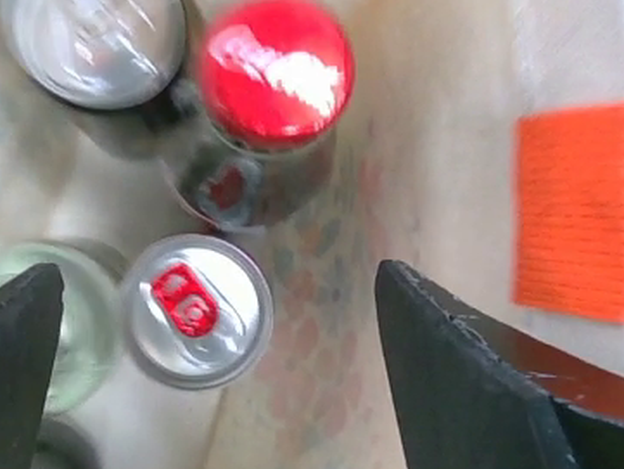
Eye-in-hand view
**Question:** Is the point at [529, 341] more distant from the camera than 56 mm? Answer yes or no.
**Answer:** Yes.

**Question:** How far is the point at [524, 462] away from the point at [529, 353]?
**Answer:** Around 19 mm, point to point.

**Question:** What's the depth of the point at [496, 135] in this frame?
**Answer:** Estimated at 150 mm.

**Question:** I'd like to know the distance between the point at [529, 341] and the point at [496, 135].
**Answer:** Somewhere around 61 mm.

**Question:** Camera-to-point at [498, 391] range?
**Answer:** Somewhere near 88 mm.

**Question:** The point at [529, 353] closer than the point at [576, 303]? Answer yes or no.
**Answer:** Yes.

